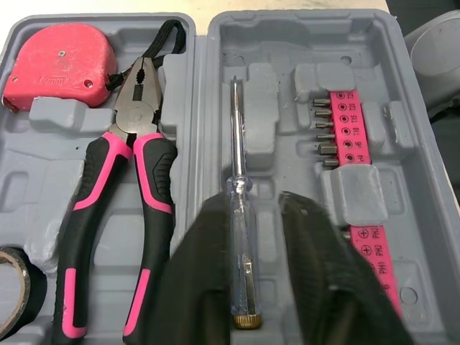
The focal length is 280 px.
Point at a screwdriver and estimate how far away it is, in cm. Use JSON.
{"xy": [245, 285], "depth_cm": 12.4}
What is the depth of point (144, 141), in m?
0.146
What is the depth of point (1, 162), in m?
0.155
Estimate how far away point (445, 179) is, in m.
0.138
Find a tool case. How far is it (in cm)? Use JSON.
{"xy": [292, 57], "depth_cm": 18.3}
